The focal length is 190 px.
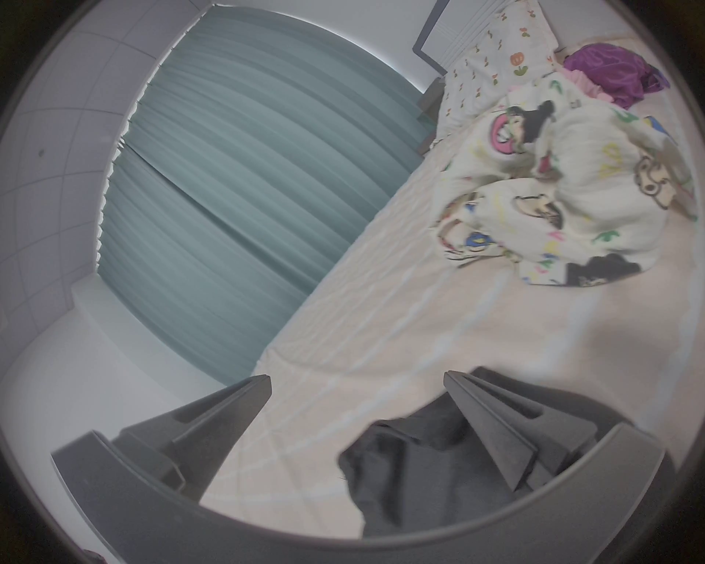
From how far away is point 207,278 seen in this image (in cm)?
136.0

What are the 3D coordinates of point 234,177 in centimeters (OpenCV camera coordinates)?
(-81.2, -72.3, 109.0)

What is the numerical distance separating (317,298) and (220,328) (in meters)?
1.350

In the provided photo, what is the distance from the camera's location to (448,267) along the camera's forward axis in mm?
226

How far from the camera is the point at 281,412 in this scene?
0.351 meters

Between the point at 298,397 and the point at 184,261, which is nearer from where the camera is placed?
the point at 298,397

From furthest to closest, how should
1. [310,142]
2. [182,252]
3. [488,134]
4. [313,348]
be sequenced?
[182,252] → [310,142] → [313,348] → [488,134]

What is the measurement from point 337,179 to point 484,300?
4.027 feet

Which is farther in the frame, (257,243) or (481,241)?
(257,243)

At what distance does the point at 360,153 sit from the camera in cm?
109.2

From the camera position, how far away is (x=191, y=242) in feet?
4.054

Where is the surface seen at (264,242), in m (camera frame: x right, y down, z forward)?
(-0.627, -0.283, 1.279)

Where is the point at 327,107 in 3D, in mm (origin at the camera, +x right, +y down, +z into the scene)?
(-160, -1129, 958)

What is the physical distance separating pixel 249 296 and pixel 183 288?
70.1 centimetres

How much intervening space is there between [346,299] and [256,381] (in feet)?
1.318

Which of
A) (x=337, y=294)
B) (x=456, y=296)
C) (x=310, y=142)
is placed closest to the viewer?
(x=456, y=296)

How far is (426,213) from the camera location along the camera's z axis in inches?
15.43

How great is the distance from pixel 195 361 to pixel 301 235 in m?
1.955

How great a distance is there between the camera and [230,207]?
1163 millimetres

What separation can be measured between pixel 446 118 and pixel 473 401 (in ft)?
3.183

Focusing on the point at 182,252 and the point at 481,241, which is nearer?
the point at 481,241

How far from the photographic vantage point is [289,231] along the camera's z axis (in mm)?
1259

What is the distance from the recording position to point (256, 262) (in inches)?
51.15
